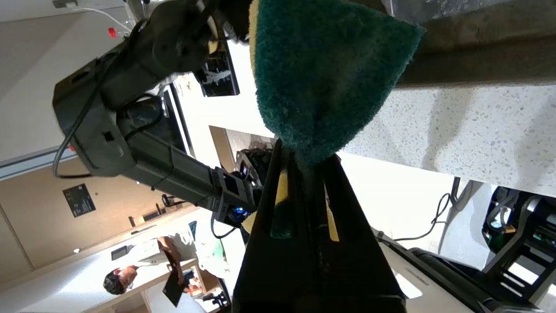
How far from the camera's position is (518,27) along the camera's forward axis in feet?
1.417

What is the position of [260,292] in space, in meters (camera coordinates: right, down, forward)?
(-0.004, 0.031, 0.071)

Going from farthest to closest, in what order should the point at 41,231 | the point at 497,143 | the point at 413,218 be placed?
1. the point at 41,231
2. the point at 413,218
3. the point at 497,143

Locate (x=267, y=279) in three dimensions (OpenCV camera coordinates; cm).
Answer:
(-0.3, 2.9, 7.4)

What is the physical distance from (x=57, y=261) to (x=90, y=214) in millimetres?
515

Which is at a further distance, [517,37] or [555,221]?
[555,221]

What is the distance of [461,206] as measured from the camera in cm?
106.1

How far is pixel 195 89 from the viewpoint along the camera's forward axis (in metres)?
1.132

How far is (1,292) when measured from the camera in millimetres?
2720

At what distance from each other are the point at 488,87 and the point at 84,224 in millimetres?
3465

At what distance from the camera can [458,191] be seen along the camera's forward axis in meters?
1.068

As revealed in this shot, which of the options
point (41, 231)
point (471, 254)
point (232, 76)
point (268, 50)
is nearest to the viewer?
point (268, 50)

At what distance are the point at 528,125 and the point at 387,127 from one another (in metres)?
0.158

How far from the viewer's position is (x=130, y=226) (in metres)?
3.204

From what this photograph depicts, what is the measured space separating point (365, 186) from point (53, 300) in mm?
2811

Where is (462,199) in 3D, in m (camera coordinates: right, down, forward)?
(0.611, 0.144, 1.055)

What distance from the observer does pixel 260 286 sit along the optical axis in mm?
72

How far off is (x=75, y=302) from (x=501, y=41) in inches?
136.90

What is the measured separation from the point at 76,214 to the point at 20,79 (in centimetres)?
184.0

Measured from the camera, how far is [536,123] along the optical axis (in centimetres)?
26.3

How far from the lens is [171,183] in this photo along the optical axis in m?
0.497

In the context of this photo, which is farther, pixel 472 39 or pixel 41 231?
pixel 41 231

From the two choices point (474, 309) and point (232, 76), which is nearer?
point (474, 309)
